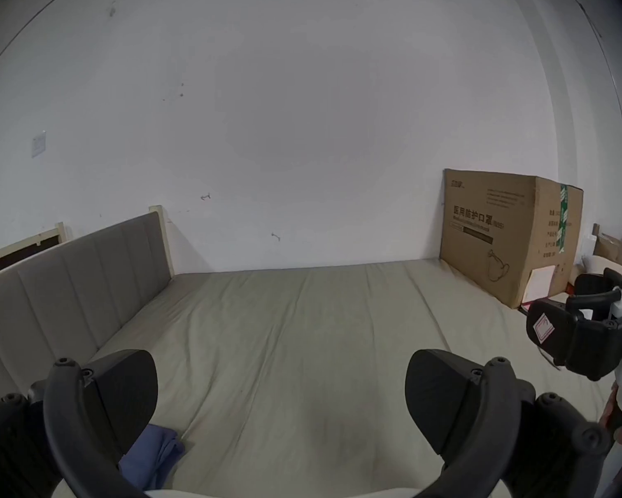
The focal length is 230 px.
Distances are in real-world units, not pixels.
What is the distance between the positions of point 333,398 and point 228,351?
31.3cm

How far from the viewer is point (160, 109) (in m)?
0.868

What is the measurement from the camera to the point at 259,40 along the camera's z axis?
82.3cm

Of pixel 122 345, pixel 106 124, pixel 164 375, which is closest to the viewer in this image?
pixel 164 375

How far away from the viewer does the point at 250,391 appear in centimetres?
45.6

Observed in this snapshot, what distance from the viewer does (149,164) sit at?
947 millimetres

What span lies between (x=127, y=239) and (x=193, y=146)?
0.540m

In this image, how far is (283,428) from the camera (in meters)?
0.369

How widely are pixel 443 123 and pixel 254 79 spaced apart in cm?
100.3

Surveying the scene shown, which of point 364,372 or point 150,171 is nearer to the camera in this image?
point 364,372

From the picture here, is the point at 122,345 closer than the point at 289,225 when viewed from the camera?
Yes

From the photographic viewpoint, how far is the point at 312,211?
111.8 centimetres

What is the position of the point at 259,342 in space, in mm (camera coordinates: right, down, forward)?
(-143, 270, 628)

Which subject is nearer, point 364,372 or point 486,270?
point 364,372

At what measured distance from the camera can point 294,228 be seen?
3.716ft

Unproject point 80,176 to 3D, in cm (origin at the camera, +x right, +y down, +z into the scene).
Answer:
(-135.9, -44.2, 88.5)

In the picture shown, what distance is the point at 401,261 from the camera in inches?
47.48

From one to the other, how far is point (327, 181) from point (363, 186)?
182 mm

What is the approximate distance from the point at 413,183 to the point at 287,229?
2.287 ft

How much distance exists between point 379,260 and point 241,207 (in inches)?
30.02

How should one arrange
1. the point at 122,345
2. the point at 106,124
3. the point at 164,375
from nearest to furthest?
1. the point at 164,375
2. the point at 122,345
3. the point at 106,124

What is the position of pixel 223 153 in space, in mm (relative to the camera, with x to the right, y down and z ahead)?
(-403, -454, 986)

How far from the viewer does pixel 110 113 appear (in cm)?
81.3
